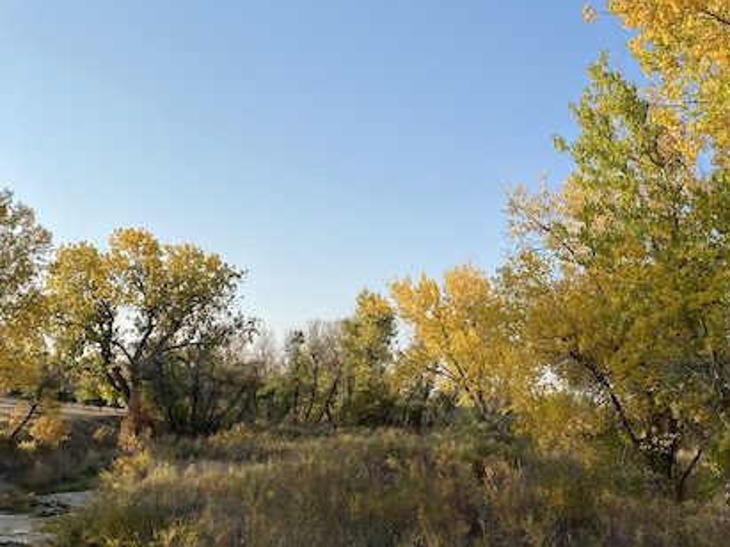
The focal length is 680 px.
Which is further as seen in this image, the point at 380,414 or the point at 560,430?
the point at 380,414

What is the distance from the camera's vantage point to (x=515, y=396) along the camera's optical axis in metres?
13.0

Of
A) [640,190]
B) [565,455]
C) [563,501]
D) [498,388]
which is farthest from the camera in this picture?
[498,388]

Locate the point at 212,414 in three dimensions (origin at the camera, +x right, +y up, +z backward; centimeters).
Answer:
(-806, -757, -3727)

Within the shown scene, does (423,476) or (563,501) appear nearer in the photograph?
(563,501)

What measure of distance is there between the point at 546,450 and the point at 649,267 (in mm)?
6061

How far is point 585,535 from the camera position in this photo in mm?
7774

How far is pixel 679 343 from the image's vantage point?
28.3 ft

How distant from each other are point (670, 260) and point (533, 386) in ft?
12.8

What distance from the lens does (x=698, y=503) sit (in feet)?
32.3

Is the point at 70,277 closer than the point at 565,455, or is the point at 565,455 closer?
the point at 565,455

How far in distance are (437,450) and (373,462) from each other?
6.50ft

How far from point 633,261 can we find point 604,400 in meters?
2.60

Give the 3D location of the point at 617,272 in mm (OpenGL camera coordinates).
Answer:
(3856, 11, -10006)

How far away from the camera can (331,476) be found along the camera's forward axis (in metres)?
13.4

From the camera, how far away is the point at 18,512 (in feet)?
56.4

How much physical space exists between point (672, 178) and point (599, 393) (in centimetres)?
378

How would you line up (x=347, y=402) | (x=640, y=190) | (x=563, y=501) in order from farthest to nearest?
(x=347, y=402) > (x=640, y=190) > (x=563, y=501)

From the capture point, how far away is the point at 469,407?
28270 mm

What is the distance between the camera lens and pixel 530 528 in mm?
7605

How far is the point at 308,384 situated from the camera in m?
43.0

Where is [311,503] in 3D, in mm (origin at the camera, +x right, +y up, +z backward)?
(-820, -3694, -11046)

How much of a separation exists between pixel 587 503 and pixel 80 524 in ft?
27.7
